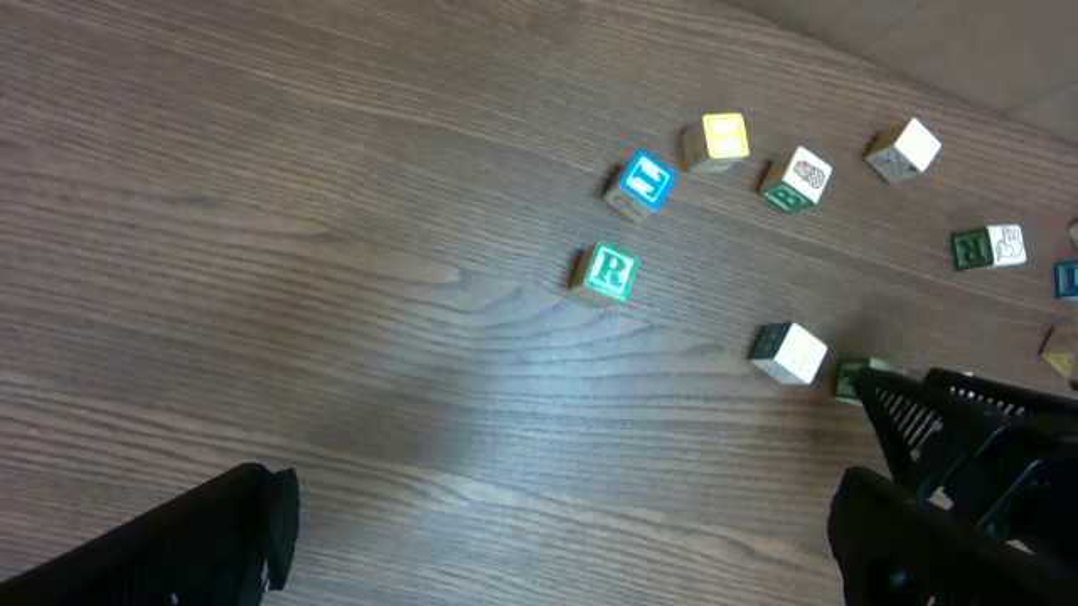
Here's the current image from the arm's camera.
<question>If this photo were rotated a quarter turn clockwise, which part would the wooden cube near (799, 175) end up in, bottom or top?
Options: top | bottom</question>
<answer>bottom</answer>
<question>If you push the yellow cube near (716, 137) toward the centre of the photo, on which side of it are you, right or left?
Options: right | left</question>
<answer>right</answer>
